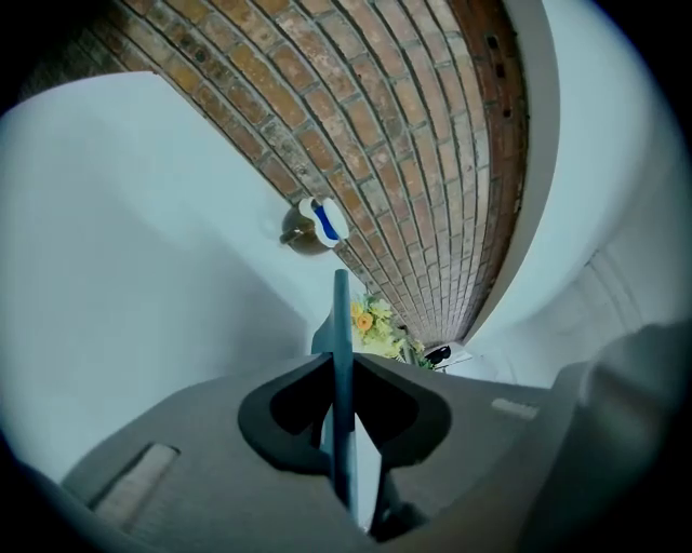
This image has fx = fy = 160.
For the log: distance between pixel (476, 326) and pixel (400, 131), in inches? 78.1 inches or so.
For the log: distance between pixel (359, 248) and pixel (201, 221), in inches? 19.5 inches or so.
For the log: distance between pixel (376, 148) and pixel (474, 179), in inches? 13.0 inches or so.
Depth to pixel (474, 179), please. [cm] It's 38.1 centimetres away.
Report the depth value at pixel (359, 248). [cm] Somewhere near 58.4 centimetres.
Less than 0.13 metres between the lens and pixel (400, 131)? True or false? False.
